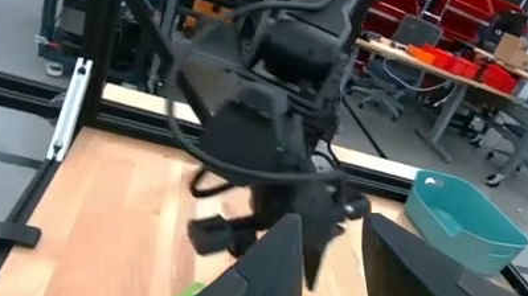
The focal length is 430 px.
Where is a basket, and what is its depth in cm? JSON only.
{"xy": [491, 249], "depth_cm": 64.8}
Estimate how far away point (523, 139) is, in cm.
352.7
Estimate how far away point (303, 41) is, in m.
0.36
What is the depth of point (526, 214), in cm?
332.9
